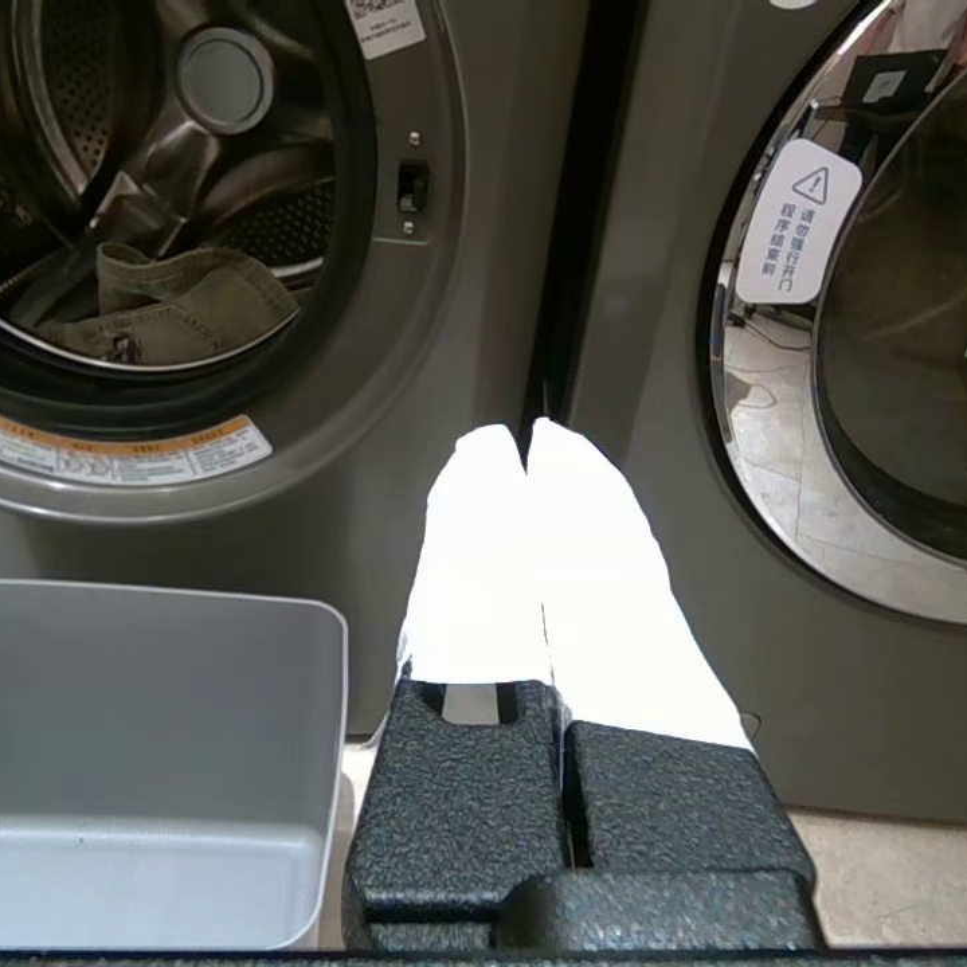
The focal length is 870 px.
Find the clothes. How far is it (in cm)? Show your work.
Pixel: (175, 306)
Opposite edges: (167, 365), (171, 258)
Size in pixels = sqrt((171 - 167)^2 + (365 - 258)^2) = 107 px
Actual size: about 9.9 cm
Depth = focal length * actual size / size in pixels = 870 * 9.9 / 107 = 80.5 cm
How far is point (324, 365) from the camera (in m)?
0.693
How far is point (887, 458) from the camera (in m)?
0.648
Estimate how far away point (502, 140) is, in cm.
56.1
